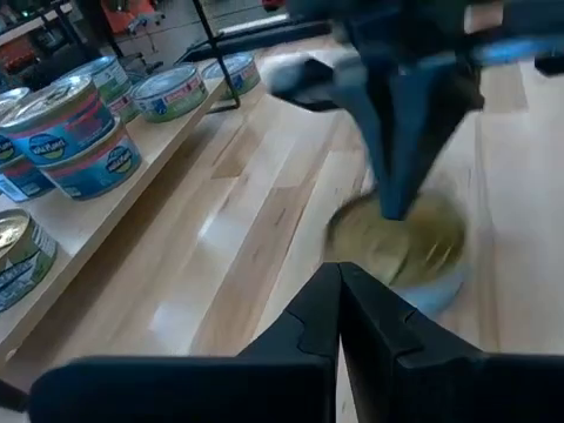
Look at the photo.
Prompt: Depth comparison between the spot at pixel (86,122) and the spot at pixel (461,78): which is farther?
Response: spot at pixel (86,122)

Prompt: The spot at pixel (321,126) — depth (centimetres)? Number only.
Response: 41.4

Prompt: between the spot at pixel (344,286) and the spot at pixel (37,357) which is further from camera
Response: spot at pixel (37,357)

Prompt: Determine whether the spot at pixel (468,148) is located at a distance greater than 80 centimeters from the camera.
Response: no

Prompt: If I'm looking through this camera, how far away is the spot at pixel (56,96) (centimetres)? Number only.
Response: 33.9

